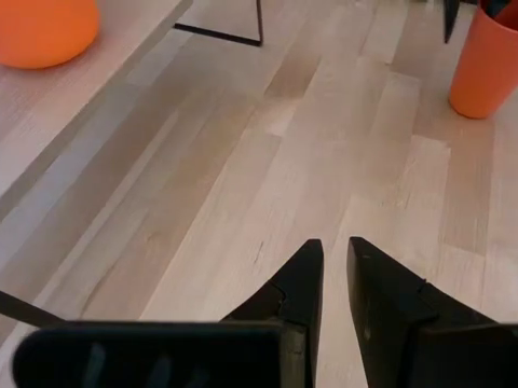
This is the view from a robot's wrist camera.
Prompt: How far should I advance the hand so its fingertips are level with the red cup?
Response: 10.5 in

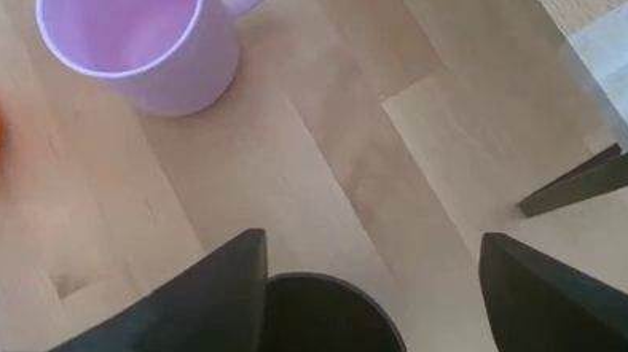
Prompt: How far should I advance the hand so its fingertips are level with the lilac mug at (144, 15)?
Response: 9.6 in

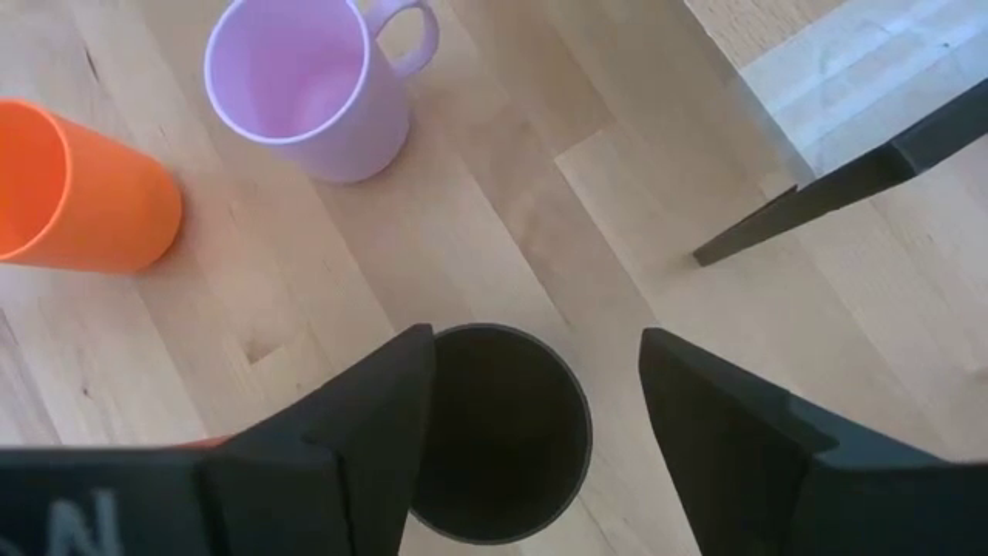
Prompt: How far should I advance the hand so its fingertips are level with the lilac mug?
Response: 9.4 in

